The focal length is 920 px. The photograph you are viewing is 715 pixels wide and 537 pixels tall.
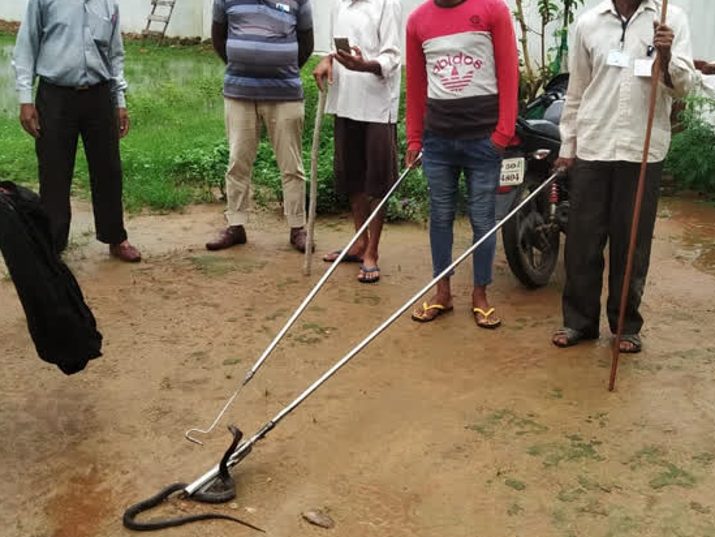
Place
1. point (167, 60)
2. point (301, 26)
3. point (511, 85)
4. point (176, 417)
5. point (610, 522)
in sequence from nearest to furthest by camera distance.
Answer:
point (610, 522), point (176, 417), point (511, 85), point (301, 26), point (167, 60)

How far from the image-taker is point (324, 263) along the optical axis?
6061 millimetres

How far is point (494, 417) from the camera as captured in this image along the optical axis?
3.97m

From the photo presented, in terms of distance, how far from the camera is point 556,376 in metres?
4.43

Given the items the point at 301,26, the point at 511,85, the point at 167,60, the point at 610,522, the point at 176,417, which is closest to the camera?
the point at 610,522

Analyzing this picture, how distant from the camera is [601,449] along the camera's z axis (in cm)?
372

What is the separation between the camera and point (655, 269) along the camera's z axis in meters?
6.15

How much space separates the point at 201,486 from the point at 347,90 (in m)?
3.09

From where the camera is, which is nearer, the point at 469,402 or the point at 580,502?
the point at 580,502

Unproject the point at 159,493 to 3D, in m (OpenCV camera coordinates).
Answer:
(-0.70, 0.79, 3.21)

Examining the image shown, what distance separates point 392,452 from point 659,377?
1.52 meters

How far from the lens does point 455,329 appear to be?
5.01 metres

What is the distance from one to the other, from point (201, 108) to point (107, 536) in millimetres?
9263

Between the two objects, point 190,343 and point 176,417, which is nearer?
point 176,417

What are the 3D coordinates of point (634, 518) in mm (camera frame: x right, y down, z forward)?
(954, 859, 3242)

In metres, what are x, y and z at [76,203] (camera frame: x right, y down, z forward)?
(-2.30, -0.53, 7.37)

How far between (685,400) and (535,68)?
1041 cm

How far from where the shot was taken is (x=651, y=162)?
14.3 ft

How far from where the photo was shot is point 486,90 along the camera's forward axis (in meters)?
4.73

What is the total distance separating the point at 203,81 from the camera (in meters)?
13.8

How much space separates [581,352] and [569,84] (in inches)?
53.2

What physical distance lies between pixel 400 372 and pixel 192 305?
4.68 ft

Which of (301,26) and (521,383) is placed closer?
(521,383)
